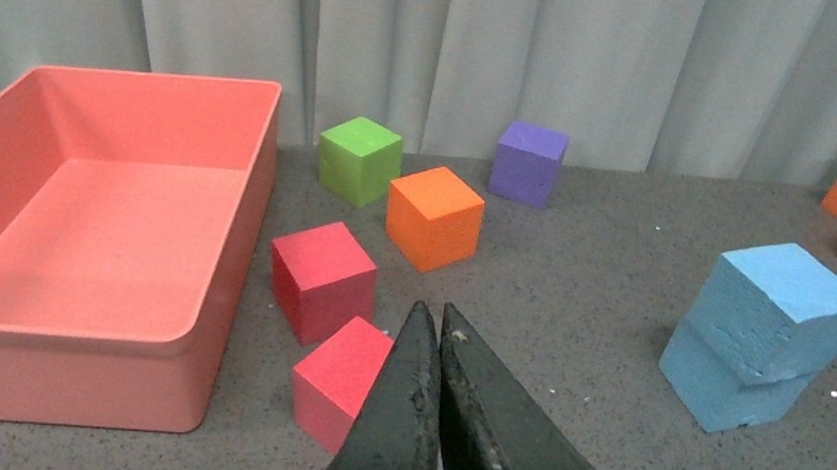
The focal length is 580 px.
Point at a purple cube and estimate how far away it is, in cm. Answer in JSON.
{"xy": [528, 157], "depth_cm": 57.7}
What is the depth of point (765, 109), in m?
0.617
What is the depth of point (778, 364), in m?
0.344
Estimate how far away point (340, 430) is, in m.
0.338
